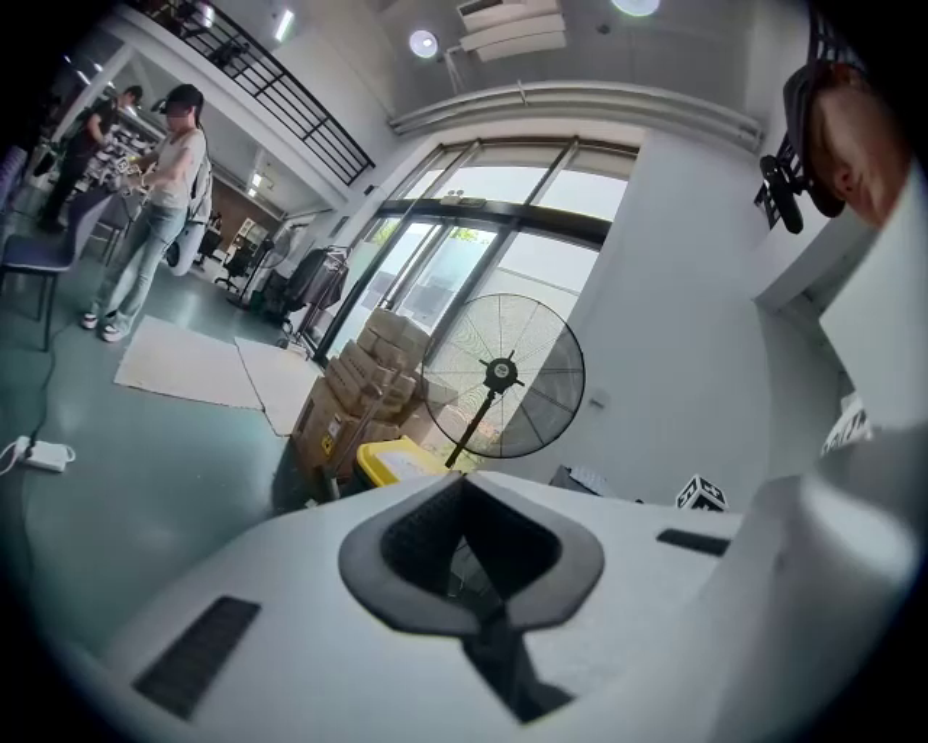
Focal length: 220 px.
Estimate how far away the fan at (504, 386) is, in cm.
106.9
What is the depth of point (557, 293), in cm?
174.5
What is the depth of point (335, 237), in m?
3.11
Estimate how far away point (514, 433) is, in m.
1.01
